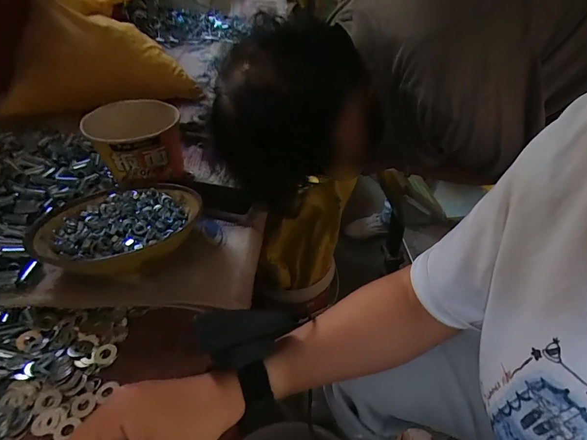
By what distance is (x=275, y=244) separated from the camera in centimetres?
82.1

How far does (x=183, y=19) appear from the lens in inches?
63.06

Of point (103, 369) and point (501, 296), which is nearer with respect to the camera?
point (501, 296)

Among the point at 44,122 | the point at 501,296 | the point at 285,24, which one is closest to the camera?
the point at 501,296

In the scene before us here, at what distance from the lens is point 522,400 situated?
0.231 m

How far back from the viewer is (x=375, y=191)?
1179 mm

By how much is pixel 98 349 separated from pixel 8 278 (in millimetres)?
148

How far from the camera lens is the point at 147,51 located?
89.3cm

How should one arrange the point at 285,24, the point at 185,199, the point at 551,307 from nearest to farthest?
the point at 551,307 → the point at 285,24 → the point at 185,199

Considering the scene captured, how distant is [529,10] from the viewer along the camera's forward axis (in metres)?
0.376

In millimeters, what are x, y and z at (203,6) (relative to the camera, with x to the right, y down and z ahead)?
(-380, -925, 1557)

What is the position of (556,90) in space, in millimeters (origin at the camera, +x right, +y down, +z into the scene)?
(397, -196, 485)

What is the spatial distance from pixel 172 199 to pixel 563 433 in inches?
19.61

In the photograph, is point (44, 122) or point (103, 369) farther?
point (44, 122)

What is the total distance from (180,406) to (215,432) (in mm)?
31

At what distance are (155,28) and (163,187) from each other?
1.100 m

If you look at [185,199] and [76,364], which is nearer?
[76,364]

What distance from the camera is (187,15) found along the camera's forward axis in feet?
5.210

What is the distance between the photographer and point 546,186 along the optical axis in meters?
0.200

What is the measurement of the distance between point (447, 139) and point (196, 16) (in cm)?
148.0

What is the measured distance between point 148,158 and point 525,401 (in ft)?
1.863

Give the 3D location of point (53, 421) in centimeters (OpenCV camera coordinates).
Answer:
(-21.7, 18.5, 34.4)

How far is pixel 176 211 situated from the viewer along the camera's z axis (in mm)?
507
